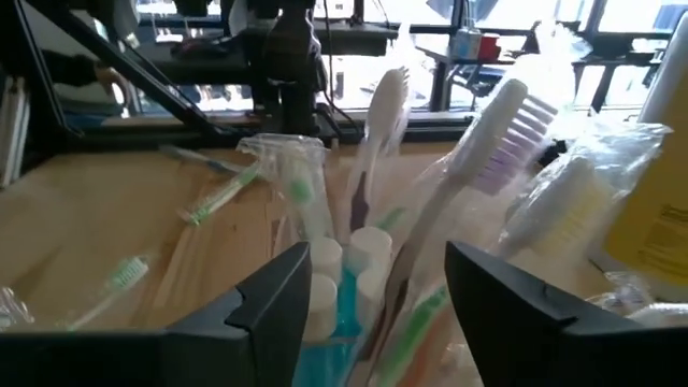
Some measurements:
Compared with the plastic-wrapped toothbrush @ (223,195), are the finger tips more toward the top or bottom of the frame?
bottom
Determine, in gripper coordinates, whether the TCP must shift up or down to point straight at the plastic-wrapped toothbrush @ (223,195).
down
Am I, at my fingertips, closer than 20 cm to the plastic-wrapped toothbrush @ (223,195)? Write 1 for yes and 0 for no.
0
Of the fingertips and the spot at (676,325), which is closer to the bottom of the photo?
the spot at (676,325)
